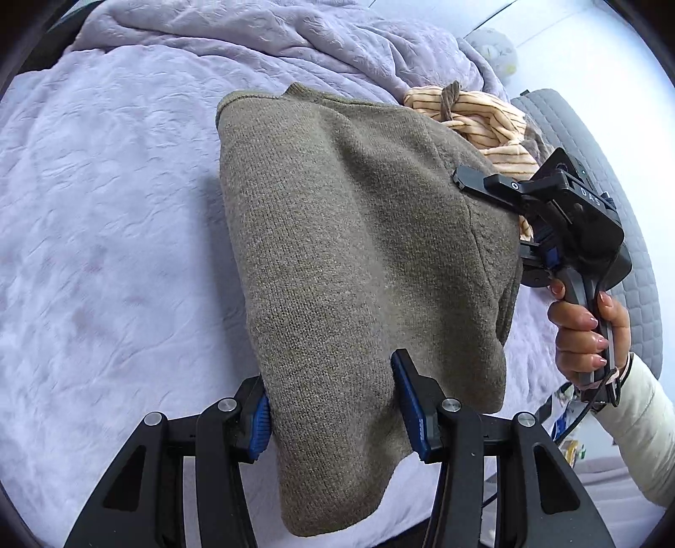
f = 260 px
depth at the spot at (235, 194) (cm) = 11.2
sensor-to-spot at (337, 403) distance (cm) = 8.2
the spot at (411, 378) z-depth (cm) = 8.9
